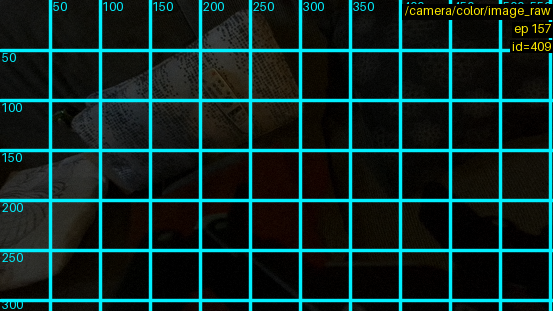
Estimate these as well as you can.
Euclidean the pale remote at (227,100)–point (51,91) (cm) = 55
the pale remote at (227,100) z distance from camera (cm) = 71
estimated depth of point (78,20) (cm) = 78
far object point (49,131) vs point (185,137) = point (49,131)
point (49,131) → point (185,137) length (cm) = 50
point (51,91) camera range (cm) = 88
